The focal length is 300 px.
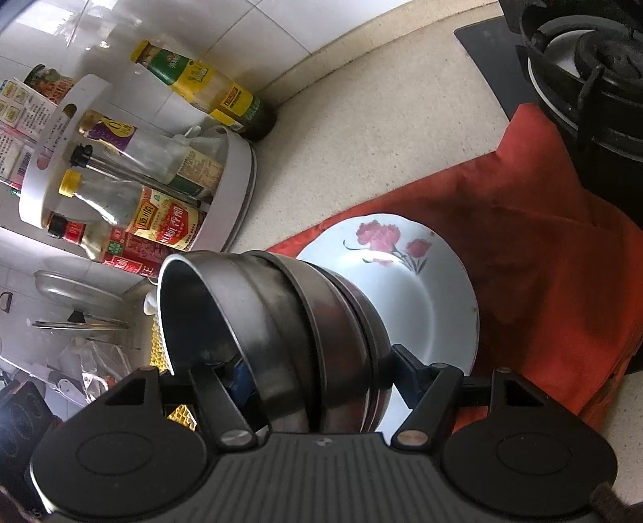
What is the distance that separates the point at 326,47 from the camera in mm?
347

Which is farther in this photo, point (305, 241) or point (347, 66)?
point (347, 66)

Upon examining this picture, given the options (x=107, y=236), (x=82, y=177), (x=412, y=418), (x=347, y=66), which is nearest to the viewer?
(x=412, y=418)

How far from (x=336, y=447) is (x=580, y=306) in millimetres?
156

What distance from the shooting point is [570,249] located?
0.127 metres

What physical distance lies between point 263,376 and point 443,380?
2.14 inches

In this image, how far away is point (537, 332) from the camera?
0.146m

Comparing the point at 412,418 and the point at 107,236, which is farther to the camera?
the point at 107,236

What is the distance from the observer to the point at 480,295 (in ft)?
0.600

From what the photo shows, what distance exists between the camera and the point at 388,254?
0.213m

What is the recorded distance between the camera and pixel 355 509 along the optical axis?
0.038 metres

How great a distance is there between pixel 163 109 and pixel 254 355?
572 mm

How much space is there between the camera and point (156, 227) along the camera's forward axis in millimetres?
327

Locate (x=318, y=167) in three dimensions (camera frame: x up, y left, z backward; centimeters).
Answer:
(13.1, 0.7, -33.7)

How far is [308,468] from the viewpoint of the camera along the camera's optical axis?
1.88 inches

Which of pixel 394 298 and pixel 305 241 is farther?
pixel 305 241

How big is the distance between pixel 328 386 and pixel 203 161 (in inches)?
14.09

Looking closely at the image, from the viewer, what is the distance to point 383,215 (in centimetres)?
21.7

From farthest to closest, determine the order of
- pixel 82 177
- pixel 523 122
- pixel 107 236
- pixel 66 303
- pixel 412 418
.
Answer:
pixel 66 303 > pixel 107 236 > pixel 82 177 > pixel 523 122 > pixel 412 418

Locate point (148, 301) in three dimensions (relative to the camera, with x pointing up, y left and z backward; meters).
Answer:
(-0.040, 0.319, -0.482)

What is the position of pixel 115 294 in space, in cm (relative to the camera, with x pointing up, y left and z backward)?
(-3.2, 44.2, -52.7)

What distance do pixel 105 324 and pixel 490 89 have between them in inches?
28.94

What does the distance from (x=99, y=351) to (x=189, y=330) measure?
0.561m
